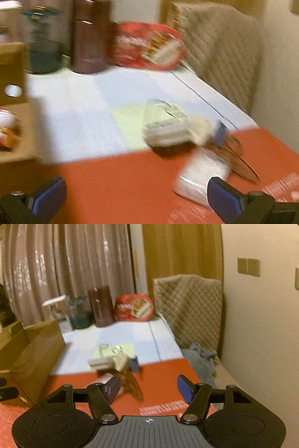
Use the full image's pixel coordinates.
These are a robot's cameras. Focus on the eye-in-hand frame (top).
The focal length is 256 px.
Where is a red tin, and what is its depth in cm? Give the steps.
Position in the image: (148, 44)
Edge pixels: (147, 69), (152, 23)
Size in pixels = sqrt((152 - 147)^2 + (69 - 23)^2) = 46 px
Physical size ≈ 13.0 cm
Distance = focal length * physical size / size in pixels = 256 * 13.0 / 46 = 72.3 cm
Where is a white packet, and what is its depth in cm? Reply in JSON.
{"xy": [199, 175], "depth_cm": 32.8}
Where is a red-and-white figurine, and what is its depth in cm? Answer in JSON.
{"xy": [4, 130], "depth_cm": 35.5}
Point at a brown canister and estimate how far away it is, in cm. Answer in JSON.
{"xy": [88, 36], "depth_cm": 60.2}
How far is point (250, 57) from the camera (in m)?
0.924
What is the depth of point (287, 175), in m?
0.372
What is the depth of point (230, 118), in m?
0.518
